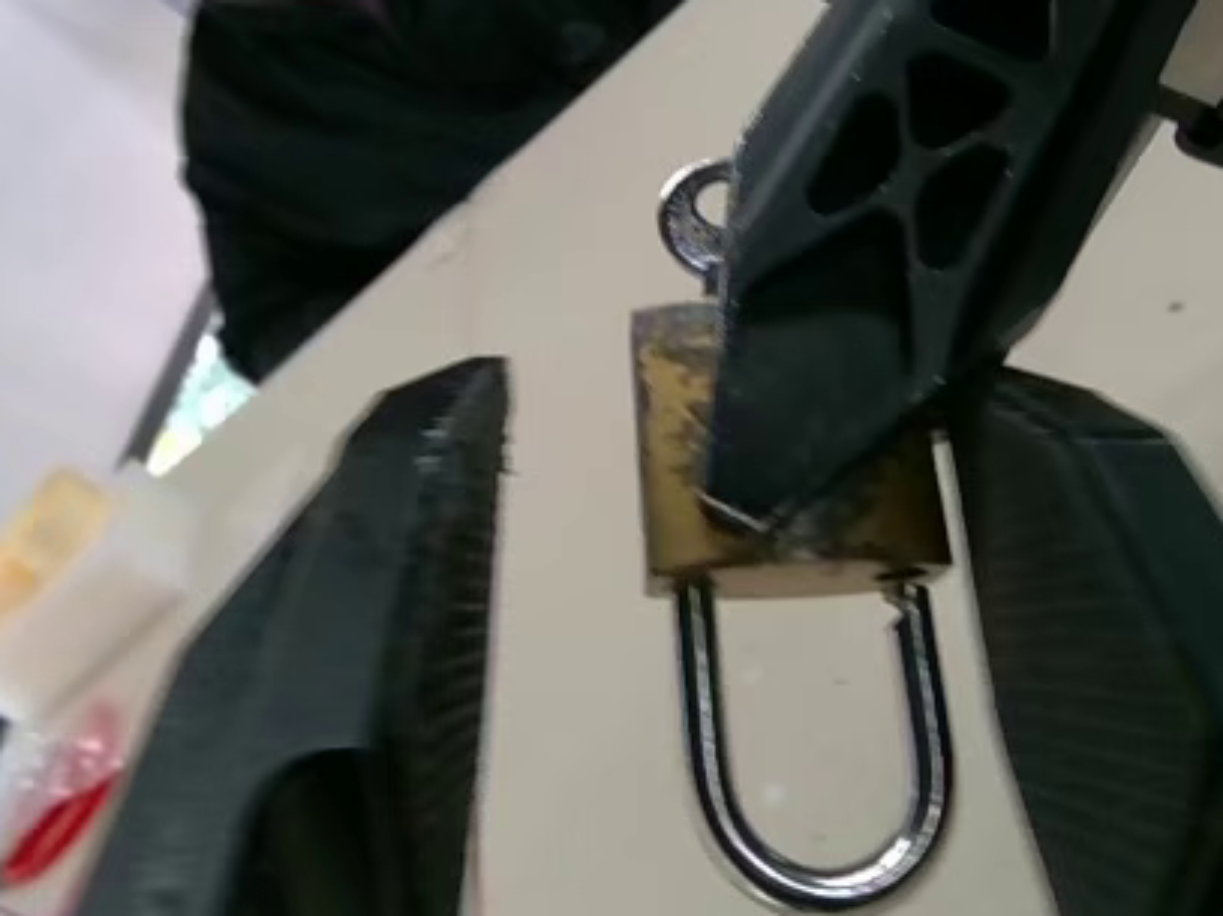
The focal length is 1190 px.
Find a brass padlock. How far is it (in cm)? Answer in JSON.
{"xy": [872, 533], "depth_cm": 8.9}
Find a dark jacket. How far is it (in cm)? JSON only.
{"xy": [341, 127], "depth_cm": 88.4}
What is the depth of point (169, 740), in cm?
6.2
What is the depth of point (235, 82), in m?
0.896
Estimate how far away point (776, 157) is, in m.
0.094
